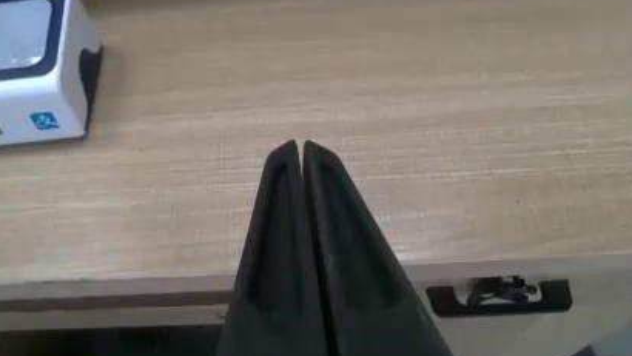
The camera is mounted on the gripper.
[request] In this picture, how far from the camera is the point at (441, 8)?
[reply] The camera is 0.465 metres from the point at (441, 8).
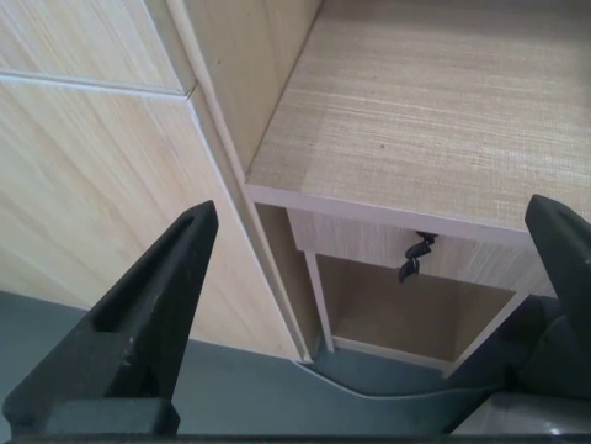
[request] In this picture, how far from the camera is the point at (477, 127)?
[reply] The camera is 0.365 metres from the point at (477, 127).
